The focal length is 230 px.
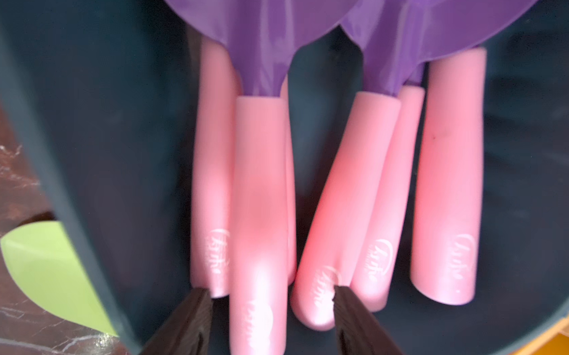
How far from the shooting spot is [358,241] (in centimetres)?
10.2

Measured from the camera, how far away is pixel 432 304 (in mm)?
119

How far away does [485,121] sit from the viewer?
11.3cm

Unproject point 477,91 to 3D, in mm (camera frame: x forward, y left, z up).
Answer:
(93, -75, 32)

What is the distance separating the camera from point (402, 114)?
9.7 cm

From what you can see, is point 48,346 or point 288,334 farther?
point 48,346

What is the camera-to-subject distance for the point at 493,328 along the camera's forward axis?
4.12 inches

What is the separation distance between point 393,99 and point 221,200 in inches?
2.91

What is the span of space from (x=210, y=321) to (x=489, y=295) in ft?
0.411

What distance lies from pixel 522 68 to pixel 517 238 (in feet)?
0.220

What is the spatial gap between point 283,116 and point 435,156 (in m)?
0.070

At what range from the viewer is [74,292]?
13.9 cm

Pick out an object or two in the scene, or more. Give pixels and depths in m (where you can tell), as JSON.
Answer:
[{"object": "blue box", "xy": [88, 145]}, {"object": "purple shovels", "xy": [263, 15], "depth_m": 0.070}]

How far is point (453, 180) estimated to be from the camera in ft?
0.331

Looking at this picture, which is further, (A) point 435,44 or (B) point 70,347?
(B) point 70,347

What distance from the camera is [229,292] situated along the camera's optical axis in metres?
0.093

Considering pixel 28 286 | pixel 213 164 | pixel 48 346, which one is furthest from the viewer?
pixel 48 346

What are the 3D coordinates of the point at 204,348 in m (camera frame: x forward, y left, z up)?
(0.088, 0.032, -0.062)
